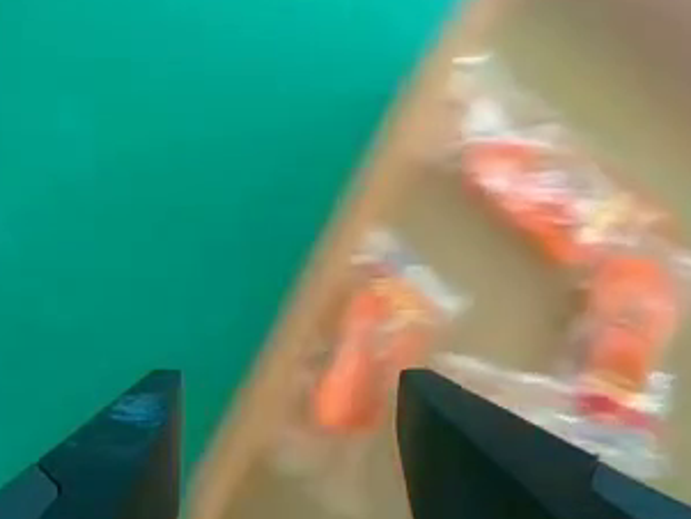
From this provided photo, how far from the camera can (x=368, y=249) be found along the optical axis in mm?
217

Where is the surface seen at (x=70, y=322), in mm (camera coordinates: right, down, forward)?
(-74, 17, 192)

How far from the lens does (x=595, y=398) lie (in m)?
0.225

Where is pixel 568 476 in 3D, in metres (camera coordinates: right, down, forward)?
(0.021, 0.021, 0.076)

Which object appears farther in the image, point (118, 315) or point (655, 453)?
point (655, 453)

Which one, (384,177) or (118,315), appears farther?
(384,177)

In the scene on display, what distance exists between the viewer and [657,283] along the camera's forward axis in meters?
0.238

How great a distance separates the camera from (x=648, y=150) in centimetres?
25.0

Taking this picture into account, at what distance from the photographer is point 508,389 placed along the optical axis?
0.227 m

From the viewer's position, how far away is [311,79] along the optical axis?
0.229m

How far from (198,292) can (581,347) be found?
0.114 metres

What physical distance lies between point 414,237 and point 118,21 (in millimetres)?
107

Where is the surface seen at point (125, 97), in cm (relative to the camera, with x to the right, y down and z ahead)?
(-6.3, -4.6, 20.9)

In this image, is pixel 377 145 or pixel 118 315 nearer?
pixel 118 315

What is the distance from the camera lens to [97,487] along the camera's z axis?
0.066 m

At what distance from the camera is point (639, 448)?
0.224 m

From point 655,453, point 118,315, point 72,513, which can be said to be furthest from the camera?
point 655,453

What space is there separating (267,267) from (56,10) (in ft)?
0.313

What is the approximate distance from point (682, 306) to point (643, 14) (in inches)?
3.42

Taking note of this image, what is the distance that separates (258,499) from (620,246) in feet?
0.430

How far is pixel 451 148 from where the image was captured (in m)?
0.231

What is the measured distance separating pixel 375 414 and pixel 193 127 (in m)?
0.096

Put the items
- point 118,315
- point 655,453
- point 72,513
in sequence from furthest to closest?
point 655,453 → point 118,315 → point 72,513
